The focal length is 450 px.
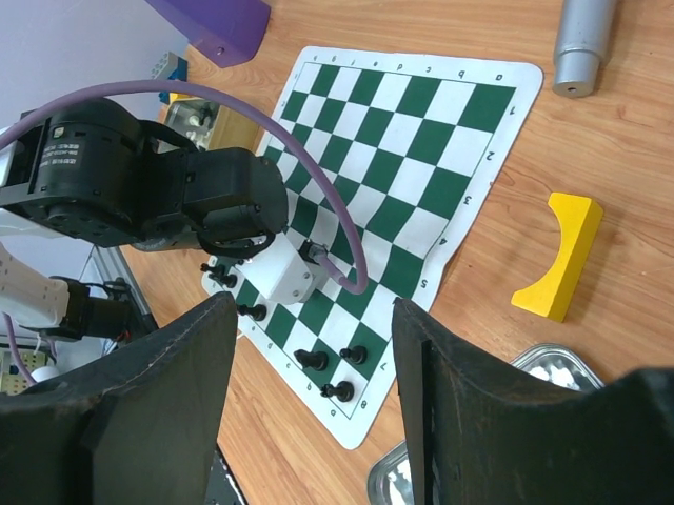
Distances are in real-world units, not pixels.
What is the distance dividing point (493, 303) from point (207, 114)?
0.479 meters

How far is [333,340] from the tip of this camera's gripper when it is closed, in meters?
0.269

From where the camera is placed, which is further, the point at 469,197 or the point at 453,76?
the point at 453,76

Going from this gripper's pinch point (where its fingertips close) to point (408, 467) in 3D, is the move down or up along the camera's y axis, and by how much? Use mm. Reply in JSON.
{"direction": "down", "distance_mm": 139}

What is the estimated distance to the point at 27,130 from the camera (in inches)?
10.79

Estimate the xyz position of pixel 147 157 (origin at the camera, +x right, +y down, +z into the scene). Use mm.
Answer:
(-128, -64, 302)

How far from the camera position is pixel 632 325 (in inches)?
10.11

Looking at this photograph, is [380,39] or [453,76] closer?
[453,76]

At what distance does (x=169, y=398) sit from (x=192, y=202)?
0.219 meters

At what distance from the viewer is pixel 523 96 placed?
1.101ft

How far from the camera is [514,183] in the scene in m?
0.326

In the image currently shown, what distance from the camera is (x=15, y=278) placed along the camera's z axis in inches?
19.78

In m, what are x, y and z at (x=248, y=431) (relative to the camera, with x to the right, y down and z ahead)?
(-0.092, 0.185, 0.464)

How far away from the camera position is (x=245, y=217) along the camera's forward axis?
0.303m

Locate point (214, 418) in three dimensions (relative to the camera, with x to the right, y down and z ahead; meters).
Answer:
(-0.033, 0.044, 0.120)

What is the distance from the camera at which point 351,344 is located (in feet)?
1.297

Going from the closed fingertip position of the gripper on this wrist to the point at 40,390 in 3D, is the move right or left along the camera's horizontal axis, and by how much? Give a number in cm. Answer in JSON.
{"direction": "left", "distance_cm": 3.9}

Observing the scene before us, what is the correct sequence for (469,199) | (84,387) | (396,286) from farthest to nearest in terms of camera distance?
(396,286)
(469,199)
(84,387)

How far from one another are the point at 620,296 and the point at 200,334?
0.253 meters

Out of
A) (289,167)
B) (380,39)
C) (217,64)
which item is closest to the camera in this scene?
(380,39)

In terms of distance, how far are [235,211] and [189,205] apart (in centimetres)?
3.0

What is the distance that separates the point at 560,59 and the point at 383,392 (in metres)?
0.271

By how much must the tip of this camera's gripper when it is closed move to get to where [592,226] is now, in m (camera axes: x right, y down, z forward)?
(0.162, -0.033, 0.124)

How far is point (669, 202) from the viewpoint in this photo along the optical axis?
258 mm

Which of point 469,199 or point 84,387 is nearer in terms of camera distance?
point 84,387

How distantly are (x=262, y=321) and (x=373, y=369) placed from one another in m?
0.161

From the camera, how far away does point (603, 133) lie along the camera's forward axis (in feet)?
0.956
